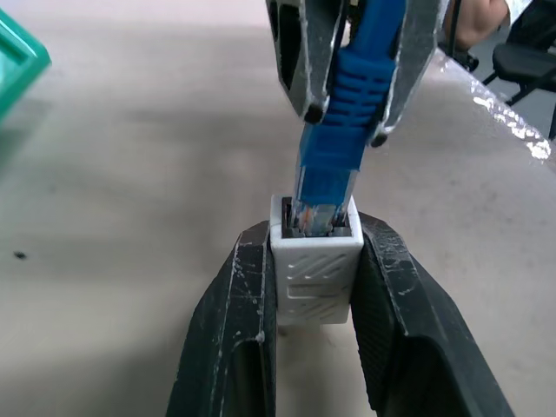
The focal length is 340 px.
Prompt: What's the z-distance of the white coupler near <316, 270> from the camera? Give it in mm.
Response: Close to 82 mm.

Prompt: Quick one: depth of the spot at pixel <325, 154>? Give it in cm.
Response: Around 6.9 cm.

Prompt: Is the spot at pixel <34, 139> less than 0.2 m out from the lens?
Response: yes

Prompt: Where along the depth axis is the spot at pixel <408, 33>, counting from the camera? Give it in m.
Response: About 0.063 m.

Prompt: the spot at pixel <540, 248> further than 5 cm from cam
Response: yes

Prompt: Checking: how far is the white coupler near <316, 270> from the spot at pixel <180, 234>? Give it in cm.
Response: Around 5.7 cm, point to point.

